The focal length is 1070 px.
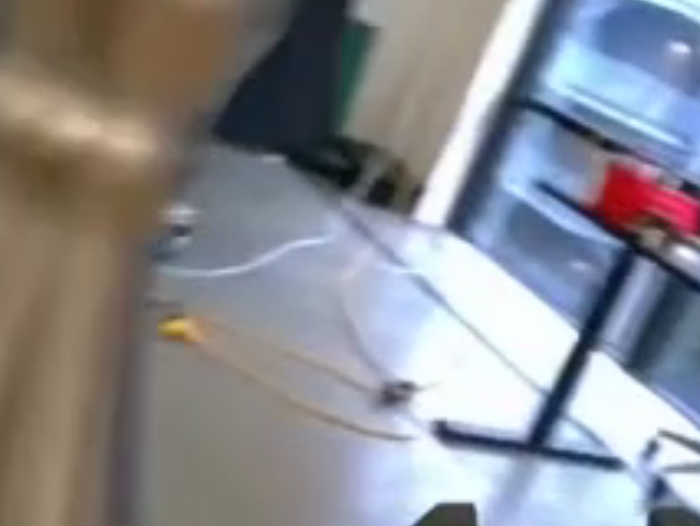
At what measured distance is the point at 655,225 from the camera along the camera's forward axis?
2685 millimetres

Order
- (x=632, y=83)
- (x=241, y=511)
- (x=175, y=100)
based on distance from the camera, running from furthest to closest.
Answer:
(x=632, y=83) → (x=241, y=511) → (x=175, y=100)

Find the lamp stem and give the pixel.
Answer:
(4,327)

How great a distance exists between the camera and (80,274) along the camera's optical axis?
0.16 m

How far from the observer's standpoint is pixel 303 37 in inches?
206.43

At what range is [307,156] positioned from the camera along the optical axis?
18.115ft

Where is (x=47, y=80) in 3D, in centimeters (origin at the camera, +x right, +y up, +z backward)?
(-4.1, 2.5, -15.3)

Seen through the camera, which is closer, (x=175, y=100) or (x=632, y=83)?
(x=175, y=100)

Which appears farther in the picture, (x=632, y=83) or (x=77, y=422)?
(x=632, y=83)

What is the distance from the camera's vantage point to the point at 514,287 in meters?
4.87

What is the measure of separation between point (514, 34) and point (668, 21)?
0.89m

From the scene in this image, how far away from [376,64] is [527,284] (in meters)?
1.42

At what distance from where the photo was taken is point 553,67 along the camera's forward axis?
16.705ft

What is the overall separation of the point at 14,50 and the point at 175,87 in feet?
0.07

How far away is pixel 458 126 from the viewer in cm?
542.4

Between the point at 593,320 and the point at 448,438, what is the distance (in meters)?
0.55

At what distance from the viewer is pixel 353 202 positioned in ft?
17.17

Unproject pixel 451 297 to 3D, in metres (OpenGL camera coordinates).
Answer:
(0.423, -0.145, -4.324)
